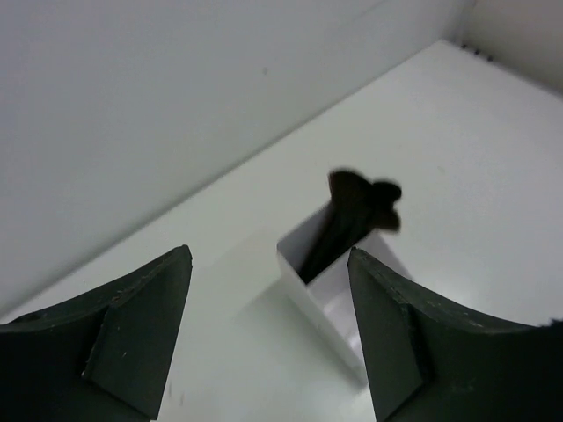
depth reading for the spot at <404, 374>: 8 centimeters
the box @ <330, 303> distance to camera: 42 centimeters
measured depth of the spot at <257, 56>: 44 centimeters
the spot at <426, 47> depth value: 68 centimeters
